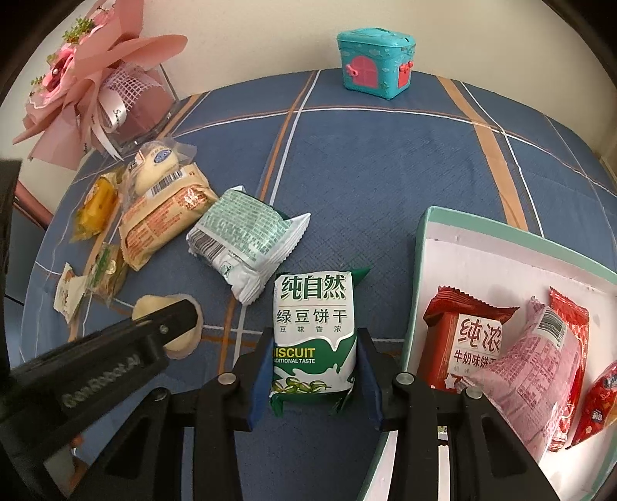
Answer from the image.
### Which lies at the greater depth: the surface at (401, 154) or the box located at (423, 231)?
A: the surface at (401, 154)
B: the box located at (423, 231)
A

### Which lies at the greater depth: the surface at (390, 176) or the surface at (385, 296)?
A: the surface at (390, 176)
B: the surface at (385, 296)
A

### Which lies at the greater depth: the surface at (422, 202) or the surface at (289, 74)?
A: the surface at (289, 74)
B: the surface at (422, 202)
A

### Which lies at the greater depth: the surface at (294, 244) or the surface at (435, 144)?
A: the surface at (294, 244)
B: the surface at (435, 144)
B

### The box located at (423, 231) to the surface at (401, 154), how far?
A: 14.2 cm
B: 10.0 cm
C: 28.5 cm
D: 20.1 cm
B

